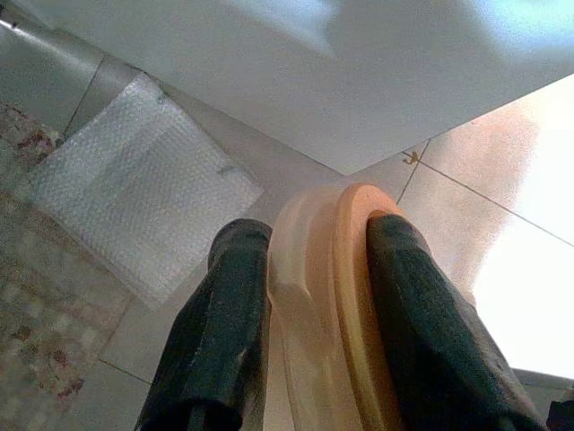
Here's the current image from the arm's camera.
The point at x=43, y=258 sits 64.6 centimetres from the camera.
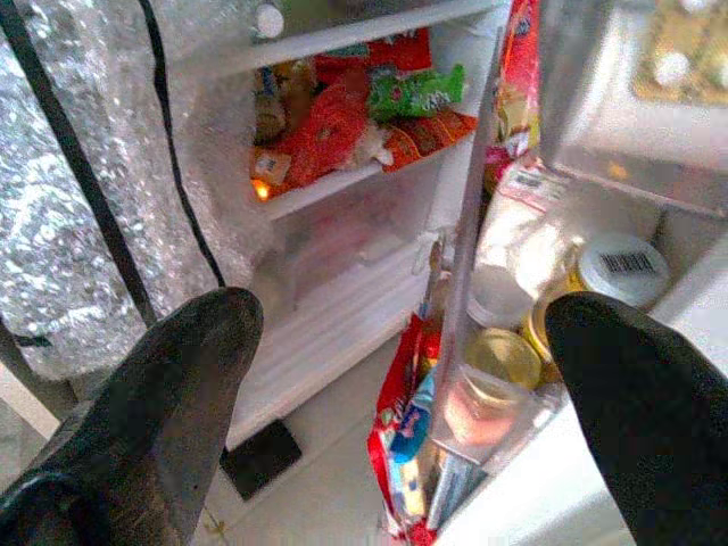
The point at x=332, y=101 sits 64.5 centimetres from the camera.
